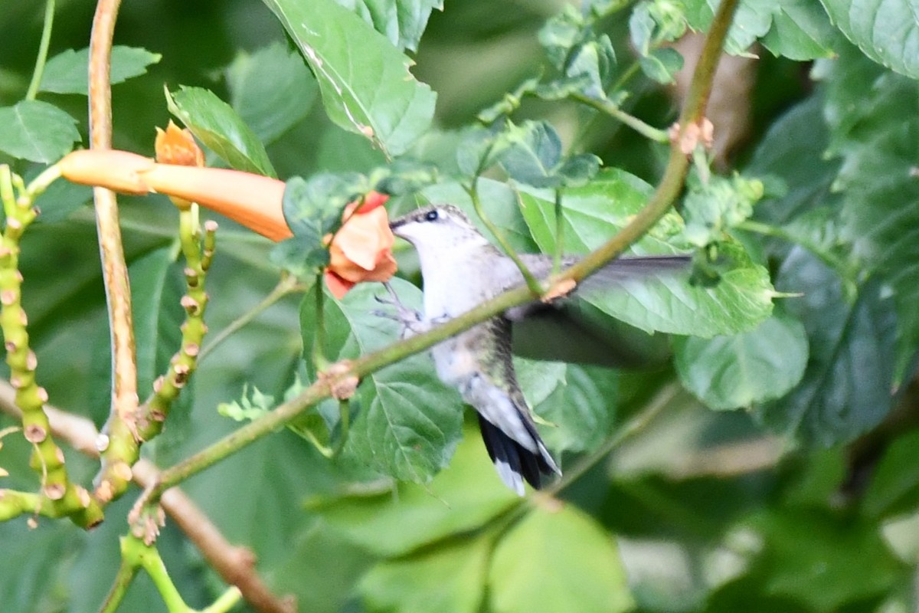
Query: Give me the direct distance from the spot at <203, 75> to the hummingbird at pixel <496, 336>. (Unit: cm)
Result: 15.5 centimetres
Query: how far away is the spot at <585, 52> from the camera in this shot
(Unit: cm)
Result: 27.6 centimetres
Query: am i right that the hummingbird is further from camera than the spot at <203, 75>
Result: nope
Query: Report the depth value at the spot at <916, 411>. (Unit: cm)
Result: 53.9 centimetres
